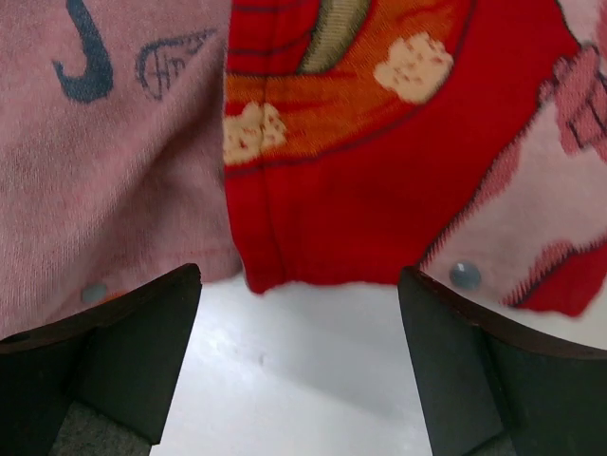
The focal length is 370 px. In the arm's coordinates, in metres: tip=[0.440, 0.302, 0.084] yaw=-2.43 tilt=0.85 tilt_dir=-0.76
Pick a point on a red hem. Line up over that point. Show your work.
Red hem: pixel (322, 228)
Going straight down, the gripper lands at: (309, 261)
Error right in the image ≈ 0.008 m
Error up in the image ≈ 0.017 m
Image right, in the arm's axes = (cos(yaw), sin(yaw)) = (cos(-2.43), sin(-2.43)) = (-0.757, -0.653)
Image up, in the arm's axes = (-sin(yaw), cos(yaw)) = (0.653, -0.757)
Move = error right × image right + error up × image up = 0.008 × (-0.757, -0.653) + 0.017 × (0.653, -0.757) = (0.005, -0.018) m
Target = tip + move = (0.440, 0.302) + (0.005, -0.018) = (0.445, 0.284) m
Length of the move = √(0.005² + (-0.018)²) = 0.019 m
Already lined up (within 0.02 m)? 0.019 < 0.02, so yes
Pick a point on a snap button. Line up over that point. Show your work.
Snap button: pixel (465, 275)
Going straight down, the gripper lands at: (309, 261)
Error right in the image ≈ 0.078 m
Error up in the image ≈ -0.006 m
Image right, in the arm's axes = (cos(yaw), sin(yaw)) = (cos(-2.43), sin(-2.43)) = (-0.757, -0.653)
Image up, in the arm's axes = (-sin(yaw), cos(yaw)) = (0.653, -0.757)
Move = error right × image right + error up × image up = 0.078 × (-0.757, -0.653) + (-0.006) × (0.653, -0.757) = (-0.063, -0.046) m
Target = tip + move = (0.440, 0.302) + (-0.063, -0.046) = (0.377, 0.256) m
Length of the move = √((-0.063)² + (-0.046)²) = 0.078 m
Already lined up (within 0.02 m)? 0.078 ≥ 0.02, so no
